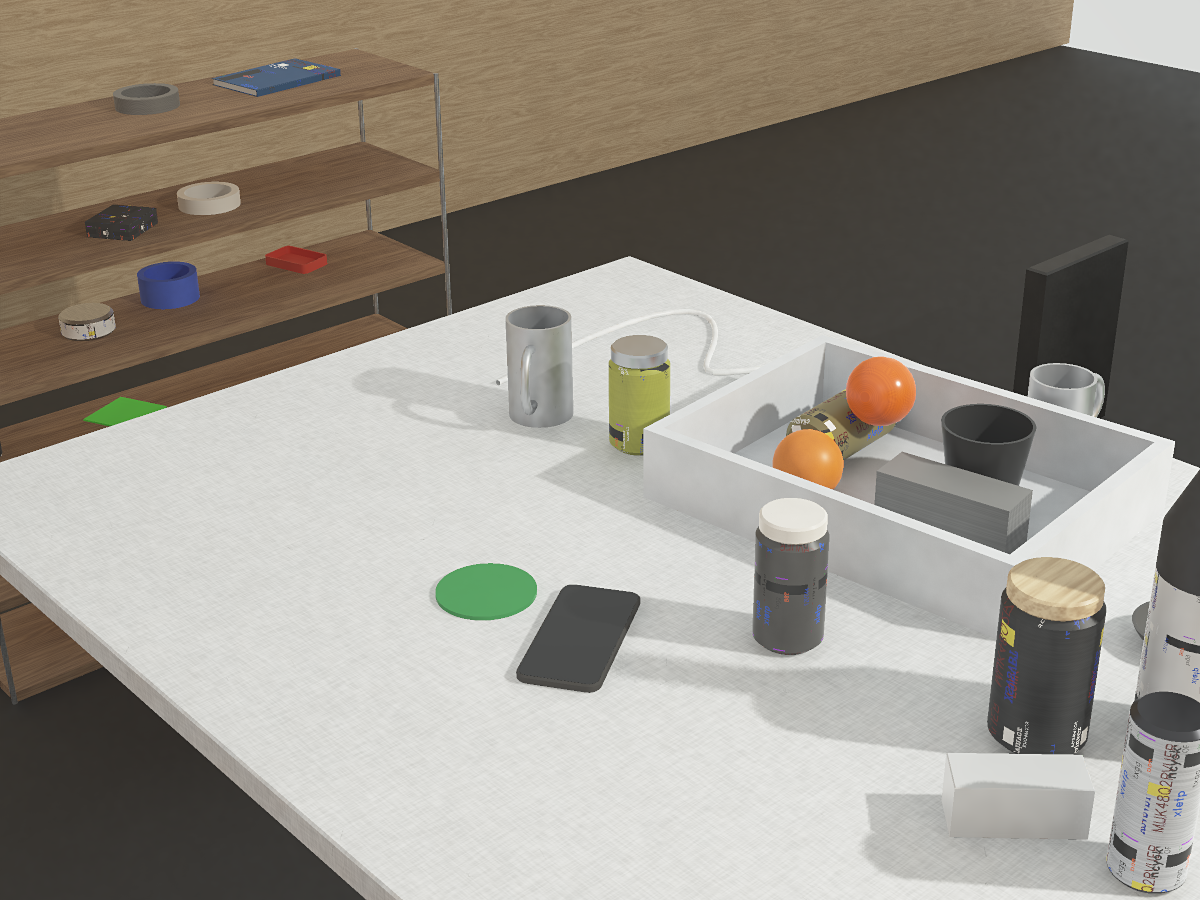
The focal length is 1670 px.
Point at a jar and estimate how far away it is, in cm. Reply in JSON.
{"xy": [790, 576], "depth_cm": 135.4}
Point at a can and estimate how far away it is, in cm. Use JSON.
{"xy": [1157, 794], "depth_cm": 109.3}
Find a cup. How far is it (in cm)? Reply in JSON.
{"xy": [988, 430], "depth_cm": 162.5}
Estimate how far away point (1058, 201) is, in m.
4.840
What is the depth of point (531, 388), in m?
1.766
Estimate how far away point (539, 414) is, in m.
1.779
